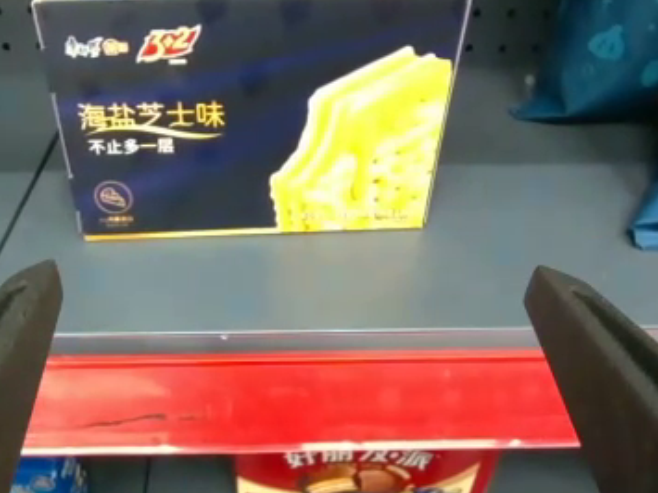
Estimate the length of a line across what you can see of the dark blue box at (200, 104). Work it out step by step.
True span ≈ 15.7 cm
Edges: (54, 110), (450, 96)
Apparent span = √((450 − 54)² + (110 − 96)²) = 396 px
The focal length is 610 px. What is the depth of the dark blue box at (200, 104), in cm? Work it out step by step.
Depth = focal length × true span / apparent span = 610 × 15.7 / 396 = 24.2 cm
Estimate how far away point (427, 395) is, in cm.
23.2
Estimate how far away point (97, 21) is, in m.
0.219
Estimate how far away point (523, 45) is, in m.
0.429
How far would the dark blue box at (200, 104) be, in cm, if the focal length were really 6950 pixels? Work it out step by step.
Depth = focal length × true span / apparent span = 6950 × 15.7 / 396 = 275.5 cm
